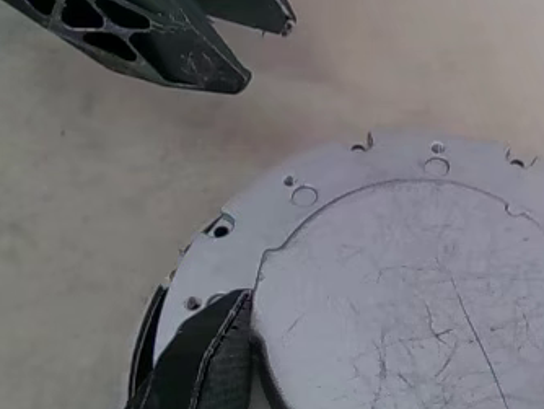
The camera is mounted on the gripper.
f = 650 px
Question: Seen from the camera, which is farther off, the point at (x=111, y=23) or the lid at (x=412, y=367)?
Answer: The point at (x=111, y=23).

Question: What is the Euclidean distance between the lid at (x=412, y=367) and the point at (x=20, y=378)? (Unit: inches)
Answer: 3.7 in.

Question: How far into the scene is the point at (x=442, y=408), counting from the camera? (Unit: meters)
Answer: 0.086 m.

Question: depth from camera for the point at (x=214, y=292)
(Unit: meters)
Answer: 0.106 m.

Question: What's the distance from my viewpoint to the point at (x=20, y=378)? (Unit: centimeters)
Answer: 14.6 cm.

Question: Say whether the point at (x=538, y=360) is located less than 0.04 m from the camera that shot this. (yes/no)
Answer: No.

